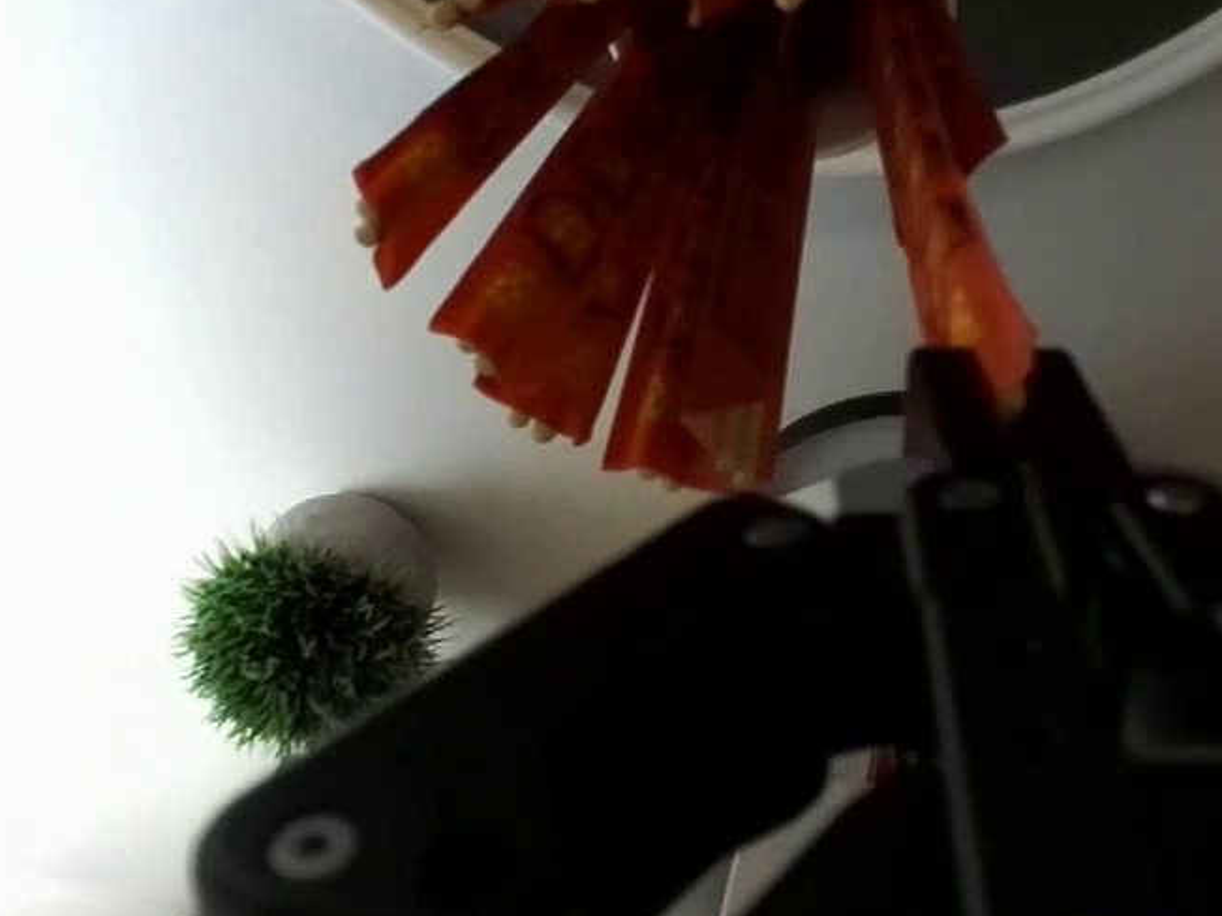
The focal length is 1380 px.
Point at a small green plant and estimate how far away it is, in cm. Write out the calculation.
Pixel: (305, 633)
Edge pixels: (198, 692), (374, 576)
Size in pixels = √((374 − 198)² + (692 − 576)²) = 211 px
Physical size ≈ 9.7 cm
Depth = focal length × physical size / size in pixels = 1380 × 9.7 / 211 = 63.4 cm
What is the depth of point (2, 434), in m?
0.686
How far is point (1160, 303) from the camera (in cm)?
53.8
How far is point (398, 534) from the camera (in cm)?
65.5
